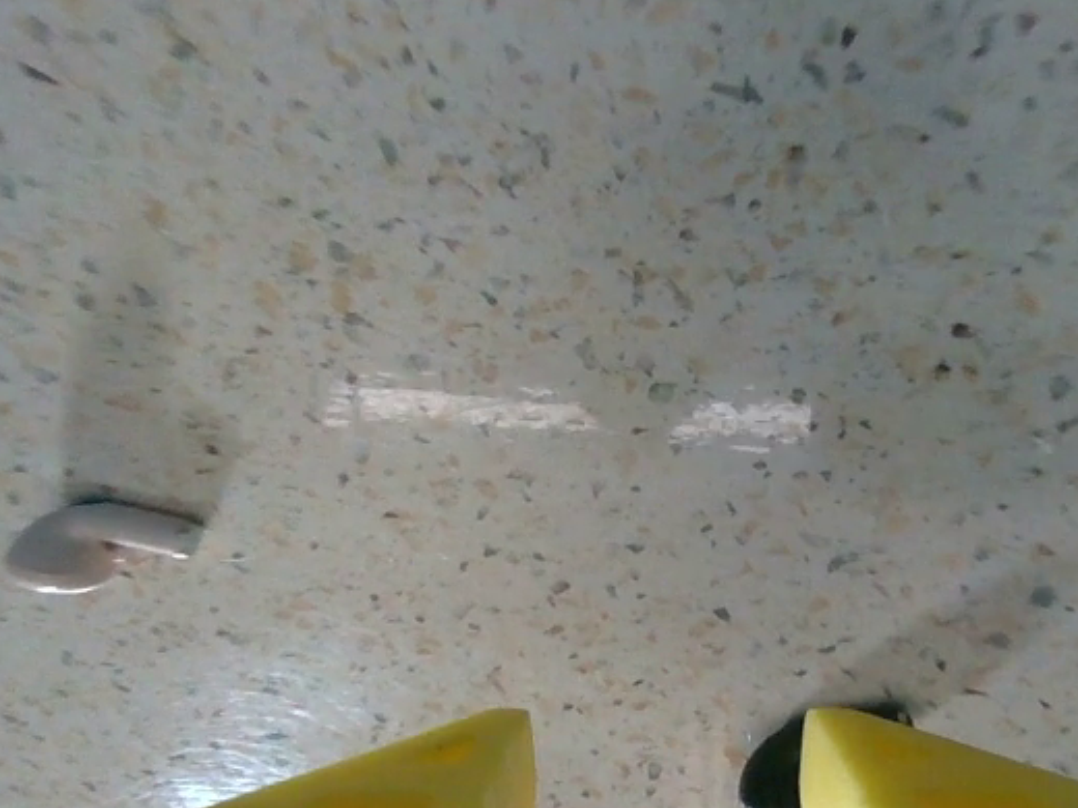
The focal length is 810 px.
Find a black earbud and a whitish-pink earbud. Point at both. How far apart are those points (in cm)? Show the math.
Black earbud: pixel (774, 771), depth ≈ 14.0 cm
Whitish-pink earbud: pixel (81, 545), depth ≈ 13.4 cm
Offset in the image plane ≈ 12.3 cm
Depth offset = 14.0 − 13.4 = 0.6 cm
Straight-line distance = √(offset in the image plane² + depth offset²) = √(12.3² + 0.6²) = 12.3 cm
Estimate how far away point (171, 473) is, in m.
0.13
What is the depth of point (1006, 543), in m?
0.11
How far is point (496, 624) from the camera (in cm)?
13.7
